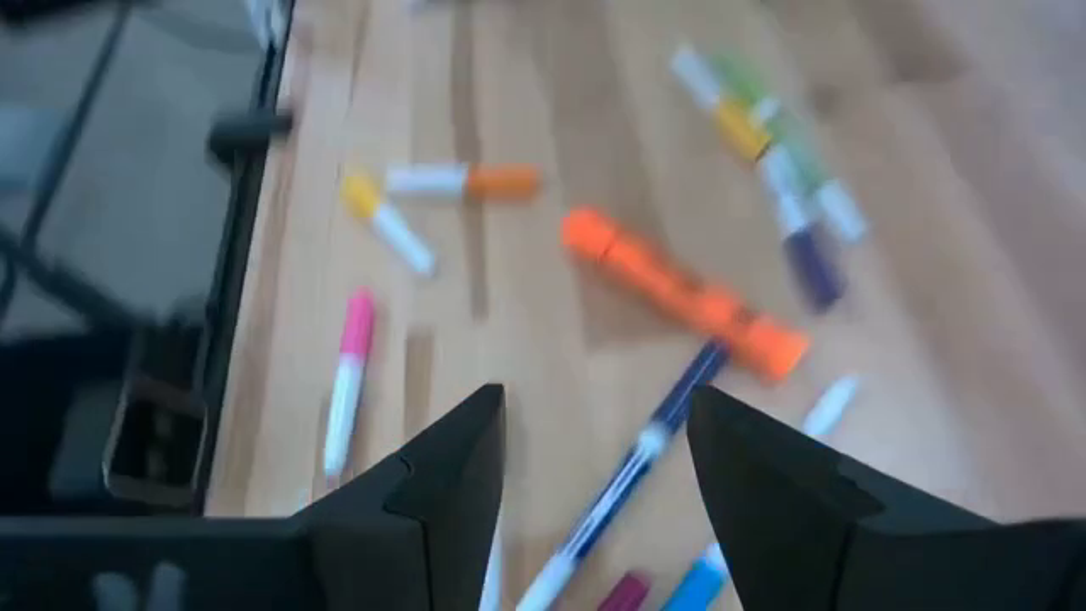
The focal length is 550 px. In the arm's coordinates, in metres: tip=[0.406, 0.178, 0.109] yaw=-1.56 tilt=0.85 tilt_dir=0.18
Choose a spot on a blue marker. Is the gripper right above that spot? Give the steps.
Blue marker: pixel (637, 467)
Spot straight below the gripper: (629, 492)
Error right in the image: about 0.003 m
Error up in the image: about 0.009 m
Image right, in the arm's axes = (cos(yaw), sin(yaw)) = (cos(-1.56), sin(-1.56)) = (0.011, -1.000)
Image up, in the arm's axes = (-sin(yaw), cos(yaw)) = (1.000, 0.011)
Move = error right * image right + error up * image up = 0.003 * (0.011, -1.000) + 0.009 * (1.000, 0.011) = (0.009, -0.003) m
Target = tip + move = (0.406, 0.178) + (0.009, -0.003) = (0.415, 0.175) m
Distance to move = sqrt(0.009^2 + (-0.003)^2) = 0.009 m
Lined up (within 0.02 m)? 0.009 < 0.02, so yes
